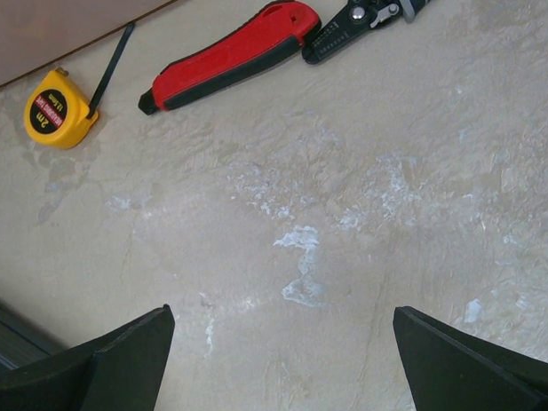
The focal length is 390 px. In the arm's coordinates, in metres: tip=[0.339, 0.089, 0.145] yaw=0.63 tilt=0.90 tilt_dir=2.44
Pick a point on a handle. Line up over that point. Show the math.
Handle: at (258, 46)
Where the gripper would land: (337, 292)
Offset right in the image ≈ -0.050 m
Offset up in the image ≈ 0.180 m
Image right, in the arm's axes = (cos(yaw), sin(yaw)) = (cos(0.63), sin(0.63)) = (0.808, 0.589)
Image up, in the arm's axes = (-sin(yaw), cos(yaw)) = (-0.589, 0.808)
Move = offset right × image right + offset up × image up = -0.050 × (0.808, 0.589) + 0.180 × (-0.589, 0.808) = (-0.146, 0.116) m
New position = tip + move = (0.339, 0.089) + (-0.146, 0.116) = (0.193, 0.205) m
Length of the move = √((-0.146)² + 0.116²) = 0.186 m
Lined up already (within 0.02 m)? 0.186 ≥ 0.02, so no
